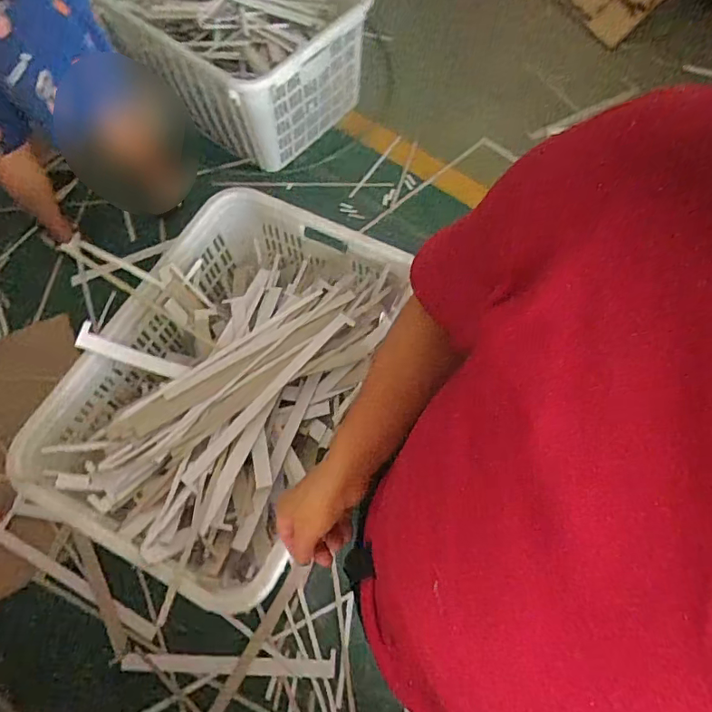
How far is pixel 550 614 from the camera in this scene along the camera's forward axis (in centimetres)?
27.8

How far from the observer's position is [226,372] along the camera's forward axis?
1.163 metres

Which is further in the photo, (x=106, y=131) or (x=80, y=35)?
(x=106, y=131)

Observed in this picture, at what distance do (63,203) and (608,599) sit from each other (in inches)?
71.18

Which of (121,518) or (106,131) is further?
(106,131)

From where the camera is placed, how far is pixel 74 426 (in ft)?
3.668

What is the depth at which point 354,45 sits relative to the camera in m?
1.592

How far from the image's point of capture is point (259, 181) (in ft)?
6.021

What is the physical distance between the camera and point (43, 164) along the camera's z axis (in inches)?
57.58

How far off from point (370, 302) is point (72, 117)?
93.0 centimetres

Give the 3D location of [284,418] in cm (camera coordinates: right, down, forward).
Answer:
(-15.7, 13.7, 112.7)

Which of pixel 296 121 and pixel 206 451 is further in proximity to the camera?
pixel 296 121

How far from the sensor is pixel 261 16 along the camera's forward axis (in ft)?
5.254

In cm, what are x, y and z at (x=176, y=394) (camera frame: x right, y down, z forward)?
(-40.6, 8.7, 115.3)

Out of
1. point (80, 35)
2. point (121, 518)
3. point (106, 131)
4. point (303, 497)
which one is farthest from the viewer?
point (106, 131)

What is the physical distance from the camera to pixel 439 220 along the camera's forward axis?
1.685 m

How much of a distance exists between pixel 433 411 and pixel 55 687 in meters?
1.294

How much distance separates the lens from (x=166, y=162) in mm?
1627

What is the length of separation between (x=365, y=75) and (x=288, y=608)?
5.460ft

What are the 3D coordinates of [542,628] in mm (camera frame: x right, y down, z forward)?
(101, 148, 278)

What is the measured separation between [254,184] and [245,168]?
0.067m

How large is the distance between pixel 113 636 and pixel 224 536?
0.524 metres

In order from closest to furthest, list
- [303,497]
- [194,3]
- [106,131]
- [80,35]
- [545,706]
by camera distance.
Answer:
[545,706] → [303,497] → [80,35] → [106,131] → [194,3]
